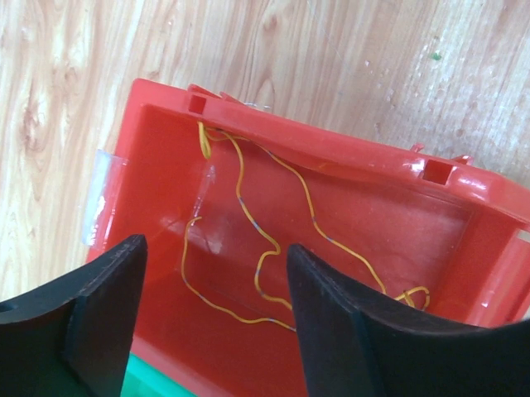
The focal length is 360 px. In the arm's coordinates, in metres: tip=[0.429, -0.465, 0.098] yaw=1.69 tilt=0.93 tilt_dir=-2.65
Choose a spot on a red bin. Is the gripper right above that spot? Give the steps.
Red bin: at (490, 194)
Where the gripper would land: (269, 230)
Gap right in the image: about 0.092 m
Gap up in the image: about 0.023 m
Image right, in the arm's axes = (cos(yaw), sin(yaw)) = (cos(1.69), sin(1.69)) = (-0.119, 0.993)
Image up, in the arm's axes = (-sin(yaw), cos(yaw)) = (-0.993, -0.119)
Move = gap right * image right + gap up * image up = 0.092 * (-0.119, 0.993) + 0.023 * (-0.993, -0.119) = (-0.034, 0.089) m
Target = tip + move = (0.429, -0.465) + (-0.034, 0.089) = (0.395, -0.376) m
Distance to move = sqrt((-0.034)^2 + 0.089^2) = 0.095 m
Lined up (within 0.02 m)? 0.095 >= 0.02, so no
